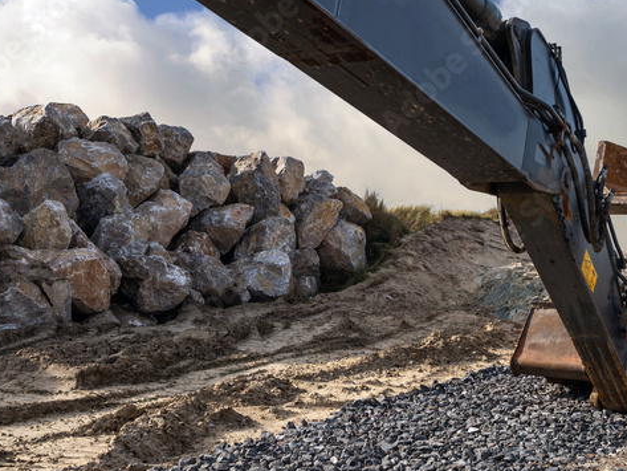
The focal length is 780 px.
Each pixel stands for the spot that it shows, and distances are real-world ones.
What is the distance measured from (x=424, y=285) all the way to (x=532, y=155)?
31.2 feet

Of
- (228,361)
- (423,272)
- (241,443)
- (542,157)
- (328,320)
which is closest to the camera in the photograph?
(542,157)

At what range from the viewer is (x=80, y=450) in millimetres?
5842

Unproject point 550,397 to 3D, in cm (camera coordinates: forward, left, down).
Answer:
(645, -203, 138)

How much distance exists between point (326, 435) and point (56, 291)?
5444mm

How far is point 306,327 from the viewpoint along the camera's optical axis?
1085 cm

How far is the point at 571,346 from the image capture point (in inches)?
246

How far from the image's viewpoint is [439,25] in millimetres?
3354

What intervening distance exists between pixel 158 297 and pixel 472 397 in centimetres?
529

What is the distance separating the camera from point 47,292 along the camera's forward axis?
9.67 m

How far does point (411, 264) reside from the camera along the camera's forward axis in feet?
46.8

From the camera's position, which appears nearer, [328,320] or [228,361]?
[228,361]

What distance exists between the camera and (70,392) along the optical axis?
766 centimetres

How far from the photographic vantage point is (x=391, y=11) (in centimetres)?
303

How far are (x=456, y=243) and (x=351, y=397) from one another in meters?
8.82

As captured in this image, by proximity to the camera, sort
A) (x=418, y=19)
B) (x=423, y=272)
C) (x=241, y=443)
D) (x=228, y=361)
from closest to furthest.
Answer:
(x=418, y=19) → (x=241, y=443) → (x=228, y=361) → (x=423, y=272)

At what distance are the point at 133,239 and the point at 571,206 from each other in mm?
7309

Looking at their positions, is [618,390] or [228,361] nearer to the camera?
[618,390]

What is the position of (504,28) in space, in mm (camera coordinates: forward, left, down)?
(4436, -1099, -1183)

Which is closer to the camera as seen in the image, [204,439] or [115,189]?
[204,439]

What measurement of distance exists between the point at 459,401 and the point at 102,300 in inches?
210

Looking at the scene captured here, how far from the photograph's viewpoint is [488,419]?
5.81m

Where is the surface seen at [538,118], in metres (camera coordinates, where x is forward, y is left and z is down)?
(4.45, -1.31, -0.68)
